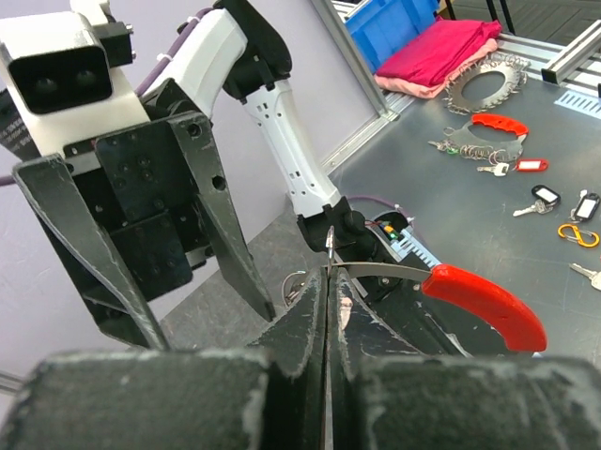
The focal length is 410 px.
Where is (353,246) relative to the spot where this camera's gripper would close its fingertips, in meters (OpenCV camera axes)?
(0.073, 0.014, 0.482)

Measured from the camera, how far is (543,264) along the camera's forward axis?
1.690 ft

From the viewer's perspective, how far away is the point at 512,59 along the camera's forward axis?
776 mm

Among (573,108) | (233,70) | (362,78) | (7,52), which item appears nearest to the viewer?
(7,52)

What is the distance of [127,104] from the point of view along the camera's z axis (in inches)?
9.22

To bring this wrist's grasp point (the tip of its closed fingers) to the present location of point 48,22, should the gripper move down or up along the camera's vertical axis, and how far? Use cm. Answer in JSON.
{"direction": "up", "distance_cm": 11.3}

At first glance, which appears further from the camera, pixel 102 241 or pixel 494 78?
pixel 494 78

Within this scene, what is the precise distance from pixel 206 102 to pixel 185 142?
206mm

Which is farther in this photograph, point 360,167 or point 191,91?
point 360,167

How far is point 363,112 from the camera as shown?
914mm

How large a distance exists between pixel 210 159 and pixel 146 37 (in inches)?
23.01

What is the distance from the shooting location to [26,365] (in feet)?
3.070

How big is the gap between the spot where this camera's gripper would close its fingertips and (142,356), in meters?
0.116

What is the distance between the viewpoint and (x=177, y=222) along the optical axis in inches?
9.84

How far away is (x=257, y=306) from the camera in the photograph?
0.212 meters

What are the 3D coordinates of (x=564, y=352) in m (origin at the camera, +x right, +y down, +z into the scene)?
(0.307, 0.149, 0.443)

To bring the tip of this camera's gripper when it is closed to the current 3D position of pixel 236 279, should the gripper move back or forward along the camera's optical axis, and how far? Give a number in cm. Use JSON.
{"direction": "forward", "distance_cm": 7.7}

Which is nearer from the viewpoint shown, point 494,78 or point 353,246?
point 353,246

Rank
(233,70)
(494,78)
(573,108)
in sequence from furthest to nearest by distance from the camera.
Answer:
(494,78)
(573,108)
(233,70)

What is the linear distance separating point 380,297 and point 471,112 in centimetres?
40.5

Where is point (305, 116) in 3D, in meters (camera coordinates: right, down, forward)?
(0.013, -0.231, 0.869)

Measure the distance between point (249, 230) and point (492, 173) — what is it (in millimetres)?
543

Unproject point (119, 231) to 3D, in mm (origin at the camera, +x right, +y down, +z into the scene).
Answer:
(-99, 3, 231)

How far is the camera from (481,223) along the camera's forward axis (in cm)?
60.6

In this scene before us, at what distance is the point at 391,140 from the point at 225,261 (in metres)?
0.695

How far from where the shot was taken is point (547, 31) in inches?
75.47

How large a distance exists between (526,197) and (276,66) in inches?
16.22
